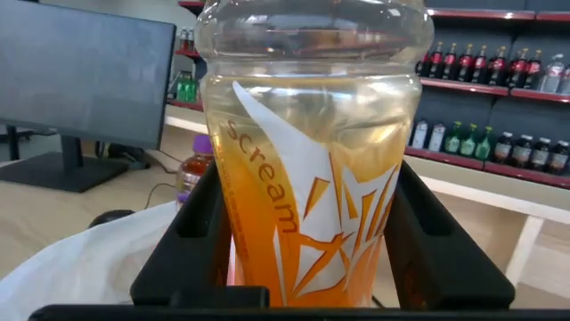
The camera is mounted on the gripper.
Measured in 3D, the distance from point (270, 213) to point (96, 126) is 28 inches.
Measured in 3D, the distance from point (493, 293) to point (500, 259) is 20 inches.
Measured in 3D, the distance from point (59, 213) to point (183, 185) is 15 inches.
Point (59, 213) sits 22 inches from the camera.
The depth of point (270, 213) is 3 inches.
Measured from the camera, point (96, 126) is 26 inches away.
